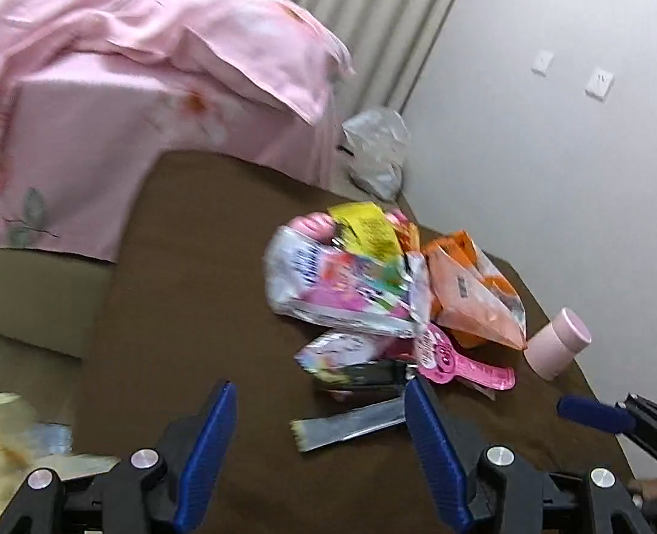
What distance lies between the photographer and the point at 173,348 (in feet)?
0.59

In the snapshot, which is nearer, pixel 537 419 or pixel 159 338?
pixel 159 338

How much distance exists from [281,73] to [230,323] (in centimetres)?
25.8

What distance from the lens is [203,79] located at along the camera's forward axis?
1.201 feet

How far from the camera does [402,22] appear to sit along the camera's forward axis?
5.851 feet

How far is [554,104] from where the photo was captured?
937mm

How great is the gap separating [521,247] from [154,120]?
3.356ft

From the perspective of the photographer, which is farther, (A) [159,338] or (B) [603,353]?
(B) [603,353]

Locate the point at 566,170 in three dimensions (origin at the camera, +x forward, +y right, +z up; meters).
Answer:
(0.874, 0.677, 0.287)

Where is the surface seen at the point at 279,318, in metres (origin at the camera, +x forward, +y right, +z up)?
(0.234, -0.031, -0.033)

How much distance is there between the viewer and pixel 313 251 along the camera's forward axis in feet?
0.77

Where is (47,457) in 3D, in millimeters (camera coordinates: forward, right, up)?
(106, -119, -78)

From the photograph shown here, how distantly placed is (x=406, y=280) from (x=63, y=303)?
0.55 meters

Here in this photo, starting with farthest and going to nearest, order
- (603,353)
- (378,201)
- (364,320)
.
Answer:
(378,201) → (603,353) → (364,320)

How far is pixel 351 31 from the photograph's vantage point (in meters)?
1.80

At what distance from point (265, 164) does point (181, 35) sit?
0.18 meters

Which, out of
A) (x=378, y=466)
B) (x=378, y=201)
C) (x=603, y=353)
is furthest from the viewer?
(x=378, y=201)

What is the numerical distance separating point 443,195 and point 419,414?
1.53 m

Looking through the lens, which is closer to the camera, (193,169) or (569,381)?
(193,169)

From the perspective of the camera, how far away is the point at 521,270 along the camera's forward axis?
39.38 inches

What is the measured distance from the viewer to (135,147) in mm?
377

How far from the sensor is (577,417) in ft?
0.61

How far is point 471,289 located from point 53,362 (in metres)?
0.76
